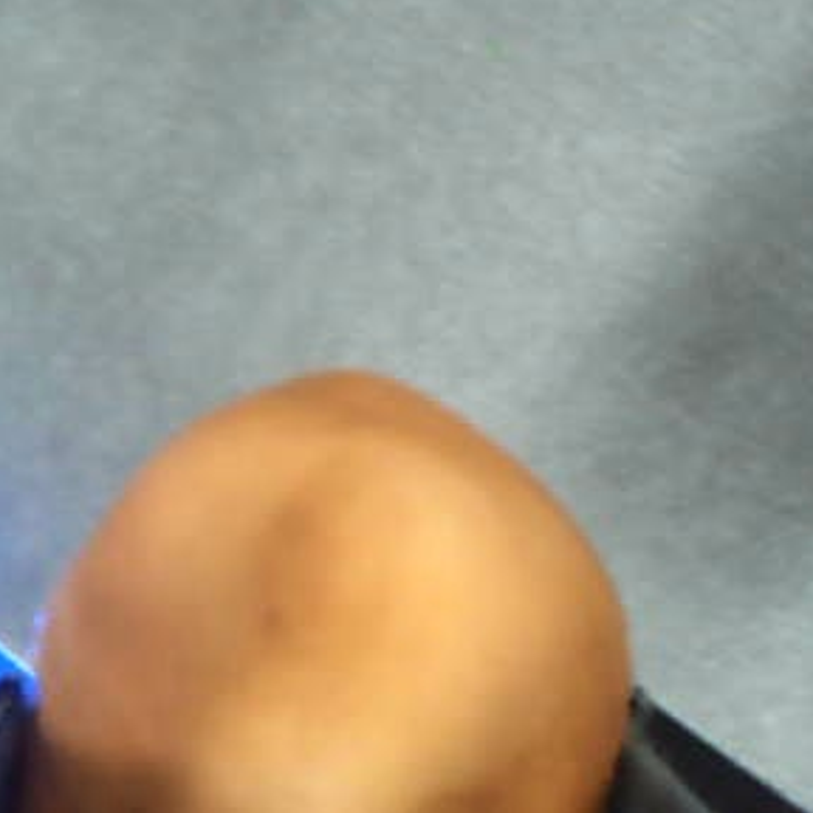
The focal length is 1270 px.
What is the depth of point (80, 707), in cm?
10.8
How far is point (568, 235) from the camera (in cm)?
27.6
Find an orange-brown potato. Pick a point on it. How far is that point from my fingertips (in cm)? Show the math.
Where the fingertips would meet: at (326, 710), depth ≈ 13.4 cm
Orange-brown potato: at (326, 738), depth ≈ 9.7 cm
Forward = object depth − fingertip depth = 9.7 − 13.4 = -3.7 cm
Right of the fingertips ≈ 0.0 cm
Down from the fingertips ≈ -0.5 cm
Total distance = √(forward² + right² + down²) = √((-3.7)² + 0.0² + (-0.5)²) = 3.7 cm
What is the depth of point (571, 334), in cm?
27.8
